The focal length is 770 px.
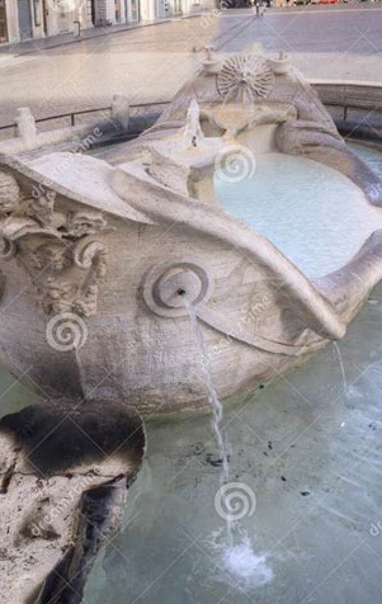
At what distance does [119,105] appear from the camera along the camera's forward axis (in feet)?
39.1

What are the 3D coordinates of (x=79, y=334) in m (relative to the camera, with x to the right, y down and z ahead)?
(-0.55, 0.16, 3.75)

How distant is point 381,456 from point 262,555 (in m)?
1.03

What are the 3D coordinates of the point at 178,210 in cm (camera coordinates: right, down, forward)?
(-6, -41, 342)

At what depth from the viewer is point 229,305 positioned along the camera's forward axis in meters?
3.89

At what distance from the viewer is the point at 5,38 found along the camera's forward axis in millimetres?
29359

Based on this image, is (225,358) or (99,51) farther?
(99,51)

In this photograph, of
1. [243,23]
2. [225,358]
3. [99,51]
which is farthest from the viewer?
[243,23]

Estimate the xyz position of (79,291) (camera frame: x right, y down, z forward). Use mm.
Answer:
(-516, -50, 3531)

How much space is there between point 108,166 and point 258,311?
43.9 inches

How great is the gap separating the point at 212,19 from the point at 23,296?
4212 cm

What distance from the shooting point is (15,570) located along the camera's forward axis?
9.92 ft

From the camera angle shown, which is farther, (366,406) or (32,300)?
(366,406)

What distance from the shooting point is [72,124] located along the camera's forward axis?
1160cm

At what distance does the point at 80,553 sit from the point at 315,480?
1380mm

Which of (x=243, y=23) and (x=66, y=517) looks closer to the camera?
(x=66, y=517)

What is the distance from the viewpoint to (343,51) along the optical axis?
2116cm

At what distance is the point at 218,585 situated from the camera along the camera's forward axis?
3.33m

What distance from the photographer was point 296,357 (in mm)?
4554

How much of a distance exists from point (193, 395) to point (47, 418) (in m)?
0.80

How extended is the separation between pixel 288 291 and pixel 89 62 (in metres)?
19.6

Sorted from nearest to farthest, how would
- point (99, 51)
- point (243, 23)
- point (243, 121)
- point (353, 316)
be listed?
1. point (353, 316)
2. point (243, 121)
3. point (99, 51)
4. point (243, 23)

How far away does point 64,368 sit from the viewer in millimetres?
3948
